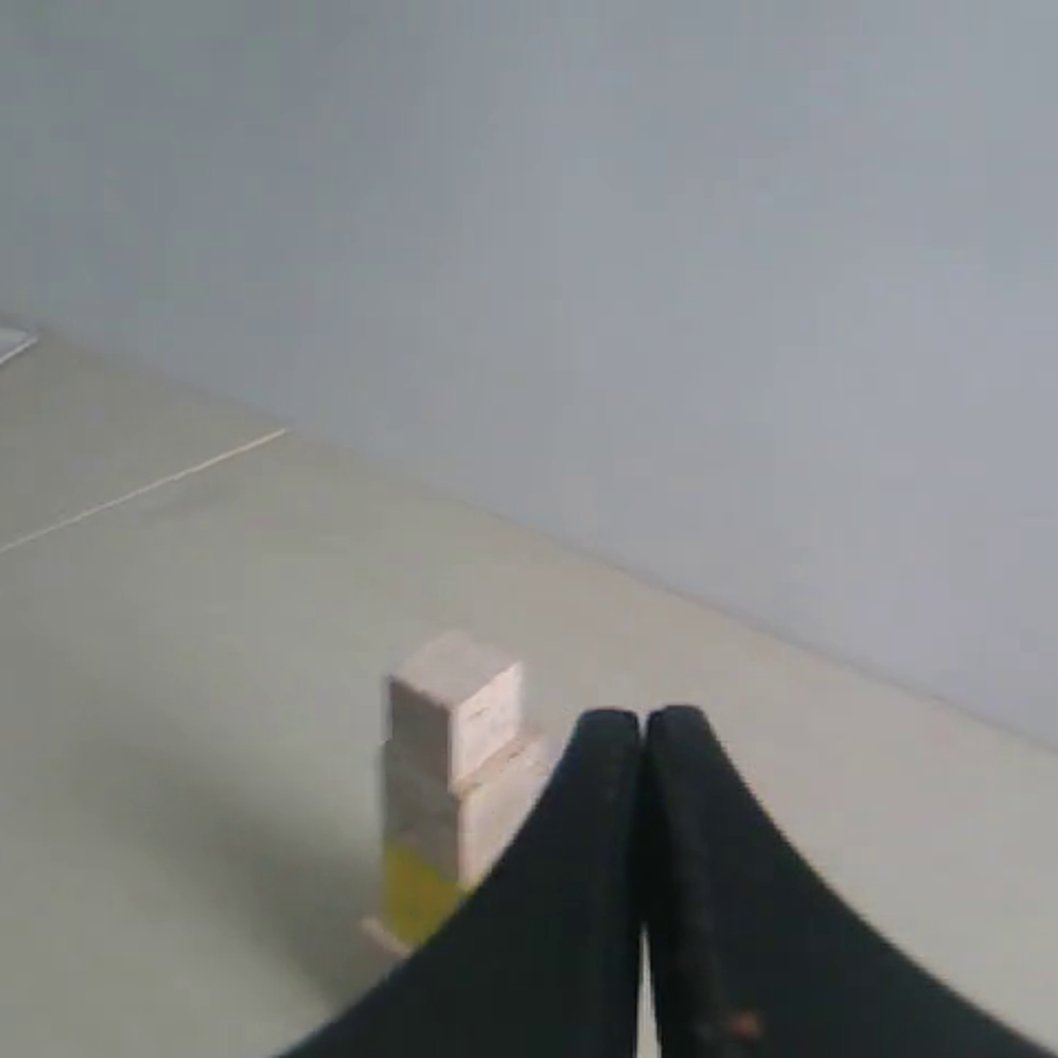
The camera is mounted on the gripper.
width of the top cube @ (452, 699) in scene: 6.0 cm
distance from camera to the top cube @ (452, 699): 43.4 cm
